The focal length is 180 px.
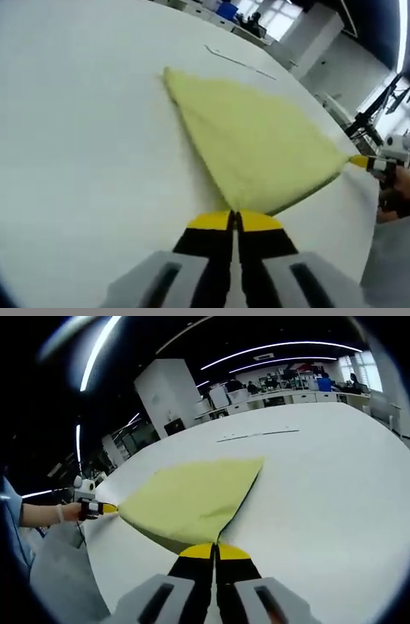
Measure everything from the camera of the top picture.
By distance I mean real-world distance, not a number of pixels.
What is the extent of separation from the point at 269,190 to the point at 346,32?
582.2 cm

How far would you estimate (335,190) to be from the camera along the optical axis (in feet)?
0.823

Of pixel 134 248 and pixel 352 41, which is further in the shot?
pixel 352 41

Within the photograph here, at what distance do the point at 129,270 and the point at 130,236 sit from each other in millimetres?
22

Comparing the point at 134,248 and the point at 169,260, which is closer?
the point at 169,260

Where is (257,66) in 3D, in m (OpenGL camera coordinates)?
(0.177, 0.305, -0.549)

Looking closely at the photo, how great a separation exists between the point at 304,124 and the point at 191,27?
20.05 inches

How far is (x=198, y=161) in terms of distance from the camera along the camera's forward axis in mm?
163

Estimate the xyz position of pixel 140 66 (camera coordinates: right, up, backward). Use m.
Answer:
(-0.093, 0.115, -0.215)

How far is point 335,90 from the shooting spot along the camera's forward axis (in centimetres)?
355.9

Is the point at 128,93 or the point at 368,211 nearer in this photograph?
the point at 128,93

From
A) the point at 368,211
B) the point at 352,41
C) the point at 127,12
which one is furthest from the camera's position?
the point at 352,41

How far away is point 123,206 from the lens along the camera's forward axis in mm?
107

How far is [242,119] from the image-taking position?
0.759 feet

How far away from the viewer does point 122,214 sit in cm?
10.3

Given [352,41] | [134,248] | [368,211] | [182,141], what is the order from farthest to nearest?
[352,41], [368,211], [182,141], [134,248]

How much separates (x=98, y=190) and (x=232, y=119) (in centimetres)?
17.1

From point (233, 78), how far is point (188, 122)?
0.702ft

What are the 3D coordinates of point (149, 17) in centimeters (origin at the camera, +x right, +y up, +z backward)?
(-18.9, 39.6, -40.1)

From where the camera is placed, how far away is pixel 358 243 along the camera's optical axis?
0.606ft

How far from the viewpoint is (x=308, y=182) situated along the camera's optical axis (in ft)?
0.668

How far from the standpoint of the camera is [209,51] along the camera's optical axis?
1.335 feet

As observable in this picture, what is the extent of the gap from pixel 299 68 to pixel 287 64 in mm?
1515
